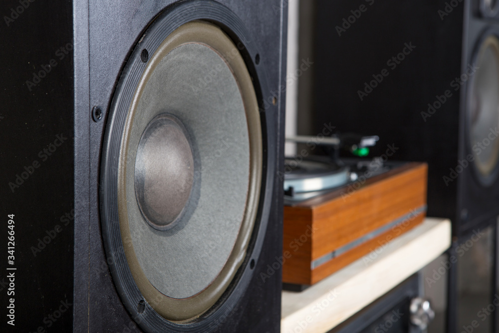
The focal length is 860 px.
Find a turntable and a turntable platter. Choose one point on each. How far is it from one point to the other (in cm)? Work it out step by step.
Turntable: at (345, 207), depth: about 196.2 cm
Turntable platter: at (313, 176), depth: about 197.9 cm
Gap in the image plane: about 10.0 cm
Depth gap = 197.9 - 196.2 = 1.7 cm
Straight-line distance = sqrt(gap in the image plane^2 + depth gap^2) = sqrt(10.0^2 + 1.7^2) = 10.1 cm
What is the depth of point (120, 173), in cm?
129.1
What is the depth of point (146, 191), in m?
1.38
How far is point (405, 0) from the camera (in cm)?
260.1
